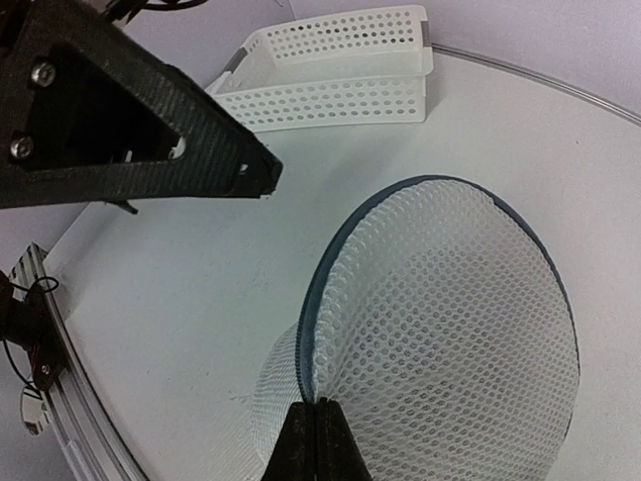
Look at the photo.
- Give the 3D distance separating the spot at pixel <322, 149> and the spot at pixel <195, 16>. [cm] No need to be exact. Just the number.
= 42
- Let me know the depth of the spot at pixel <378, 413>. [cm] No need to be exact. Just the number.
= 9
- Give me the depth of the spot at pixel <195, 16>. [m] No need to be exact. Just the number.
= 0.55
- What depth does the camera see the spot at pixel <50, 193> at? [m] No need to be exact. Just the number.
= 0.07
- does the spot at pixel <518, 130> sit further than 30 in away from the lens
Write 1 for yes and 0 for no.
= 0
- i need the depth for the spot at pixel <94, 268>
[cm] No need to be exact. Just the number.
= 45
